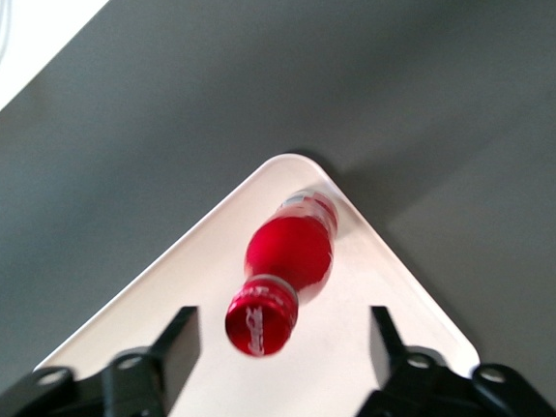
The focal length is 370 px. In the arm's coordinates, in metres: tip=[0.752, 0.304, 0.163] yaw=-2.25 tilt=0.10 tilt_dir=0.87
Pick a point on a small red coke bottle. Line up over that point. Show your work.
Small red coke bottle: pixel (289, 256)
Where the gripper would land: (279, 320)
Gap right in the image ≈ 0.000 m
Gap up in the image ≈ 0.017 m
Image right, in the arm's axes = (cos(yaw), sin(yaw)) = (cos(-2.25), sin(-2.25)) = (-0.628, -0.778)
Image up, in the arm's axes = (-sin(yaw), cos(yaw)) = (0.778, -0.628)
Move = gap right × image right + gap up × image up = 0.000 × (-0.628, -0.778) + 0.017 × (0.778, -0.628) = (0.013, -0.011) m
Target = tip + move = (0.752, 0.304) + (0.013, -0.011) = (0.765, 0.293) m
Length of the move = √(0.013² + (-0.011)²) = 0.017 m
Lined up before the move (within 0.02 m)? 0.017 < 0.02, so yes
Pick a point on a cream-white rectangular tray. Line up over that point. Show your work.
Cream-white rectangular tray: pixel (319, 380)
Where the gripper would land: (279, 320)
Gap right in the image ≈ 0.006 m
Gap up in the image ≈ -0.140 m
Image right, in the arm's axes = (cos(yaw), sin(yaw)) = (cos(-2.25), sin(-2.25)) = (-0.628, -0.778)
Image up, in the arm's axes = (-sin(yaw), cos(yaw)) = (0.778, -0.628)
Move = gap right × image right + gap up × image up = 0.006 × (-0.628, -0.778) + (-0.140) × (0.778, -0.628) = (-0.113, 0.083) m
Target = tip + move = (0.752, 0.304) + (-0.113, 0.083) = (0.639, 0.387) m
Length of the move = √((-0.113)² + 0.083²) = 0.140 m
Lined up before the move (within 0.02 m)? 0.140 ≥ 0.02, so no
